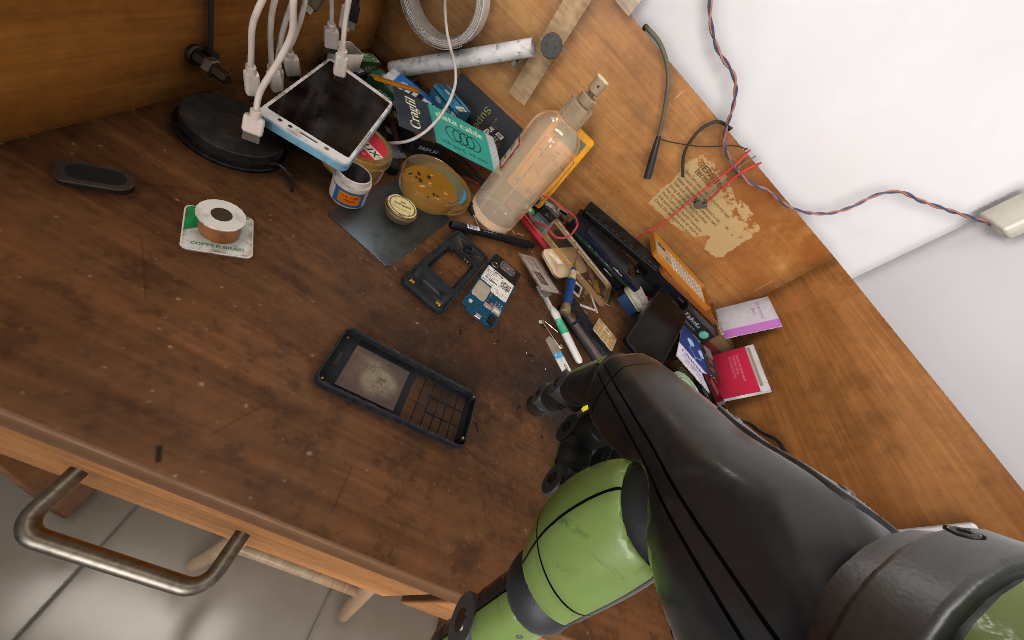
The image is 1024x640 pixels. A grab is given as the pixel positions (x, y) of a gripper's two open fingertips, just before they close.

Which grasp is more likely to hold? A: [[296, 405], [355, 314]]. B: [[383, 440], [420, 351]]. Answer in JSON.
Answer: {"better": "B", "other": "off_balance"}

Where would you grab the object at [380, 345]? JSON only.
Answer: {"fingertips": [[384, 434], [418, 355]]}

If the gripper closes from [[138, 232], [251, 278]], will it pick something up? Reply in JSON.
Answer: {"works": false, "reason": "misses"}

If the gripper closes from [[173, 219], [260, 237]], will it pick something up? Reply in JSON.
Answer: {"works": true}

